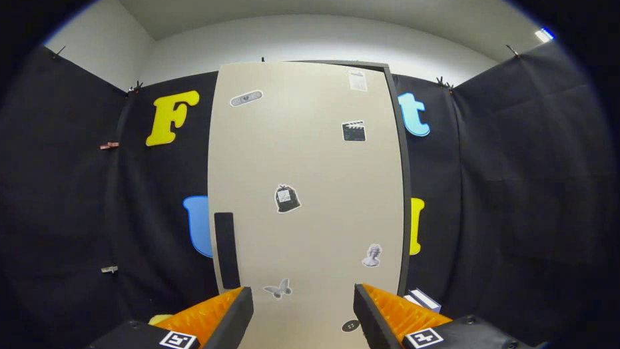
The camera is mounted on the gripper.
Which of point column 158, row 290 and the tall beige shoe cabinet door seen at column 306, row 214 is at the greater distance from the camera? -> Point column 158, row 290
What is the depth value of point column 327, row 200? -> 375 mm
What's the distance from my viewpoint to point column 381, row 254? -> 370 mm
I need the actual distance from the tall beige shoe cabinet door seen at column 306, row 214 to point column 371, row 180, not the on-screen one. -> 138 mm
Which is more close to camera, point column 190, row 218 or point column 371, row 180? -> Point column 371, row 180
